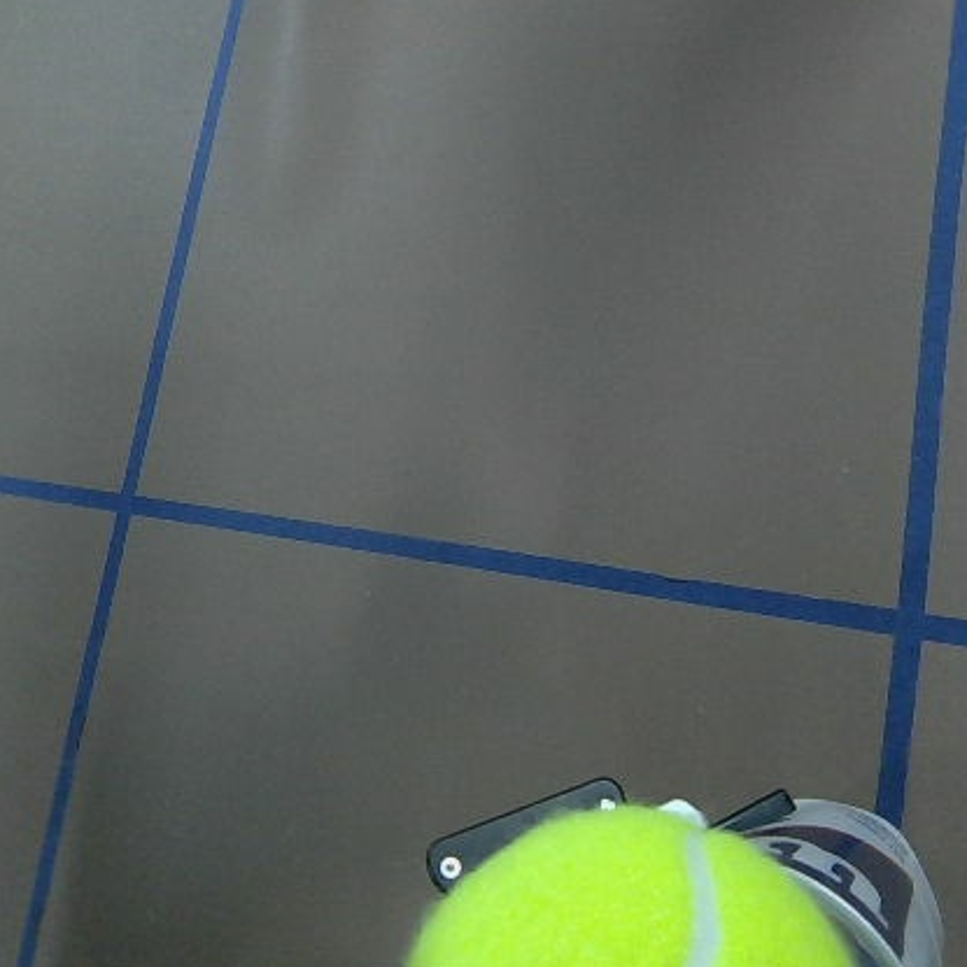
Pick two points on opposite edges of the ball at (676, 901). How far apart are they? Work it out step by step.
True span ≈ 5.1 cm
Endpoints: (443, 901), (812, 901)
Span in pixels = 812 - 443 = 369 px
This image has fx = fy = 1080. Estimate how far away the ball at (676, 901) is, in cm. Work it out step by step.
Distance from the camera = focal length × true span / span in pixels = 1080 × 5.1 / 369 = 14.9 cm
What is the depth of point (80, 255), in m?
0.629
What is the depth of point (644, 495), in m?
0.466
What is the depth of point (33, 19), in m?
0.688
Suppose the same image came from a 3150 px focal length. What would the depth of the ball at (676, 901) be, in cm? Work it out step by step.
Distance from the camera = focal length × true span / span in pixels = 3150 × 5.1 / 369 = 43.5 cm
